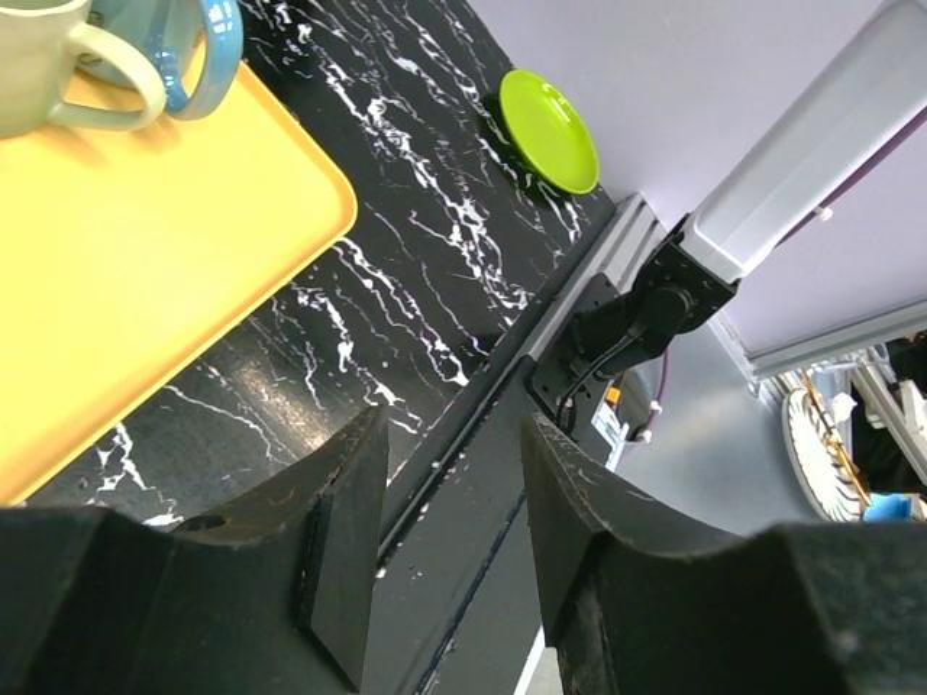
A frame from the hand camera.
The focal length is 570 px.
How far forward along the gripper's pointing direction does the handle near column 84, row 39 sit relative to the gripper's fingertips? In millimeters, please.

171 millimeters.

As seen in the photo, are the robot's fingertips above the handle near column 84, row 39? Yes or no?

No.

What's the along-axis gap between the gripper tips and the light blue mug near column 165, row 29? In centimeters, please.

23 centimeters.

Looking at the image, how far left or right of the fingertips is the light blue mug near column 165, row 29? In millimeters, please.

Left: 156 millimeters.

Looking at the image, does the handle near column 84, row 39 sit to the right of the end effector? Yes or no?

No.

